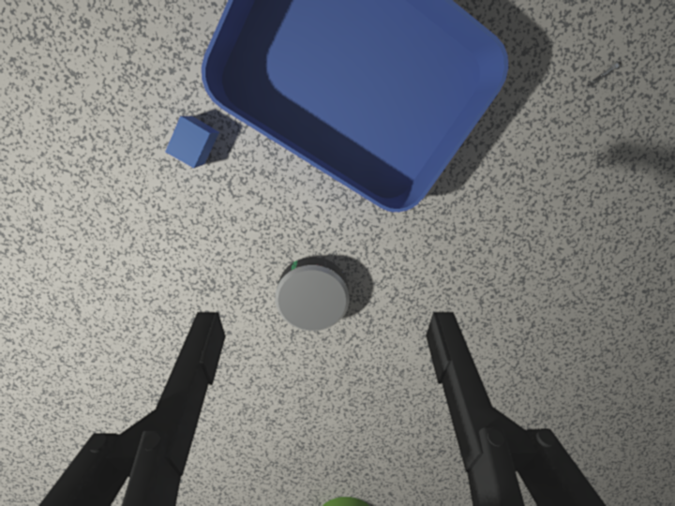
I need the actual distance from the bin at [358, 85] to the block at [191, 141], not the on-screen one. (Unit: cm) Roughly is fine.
roughly 17 centimeters
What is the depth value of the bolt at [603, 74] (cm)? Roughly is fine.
It's 35 centimeters away.
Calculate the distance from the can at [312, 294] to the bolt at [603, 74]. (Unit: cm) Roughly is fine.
Around 37 centimeters.
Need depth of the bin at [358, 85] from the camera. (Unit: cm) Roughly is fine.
35 centimeters or so.
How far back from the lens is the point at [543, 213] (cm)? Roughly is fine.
It's about 40 centimeters away.
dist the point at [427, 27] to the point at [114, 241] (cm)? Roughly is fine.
Somewhere around 40 centimeters.
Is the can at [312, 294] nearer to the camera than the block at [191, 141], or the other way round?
Looks like the block.
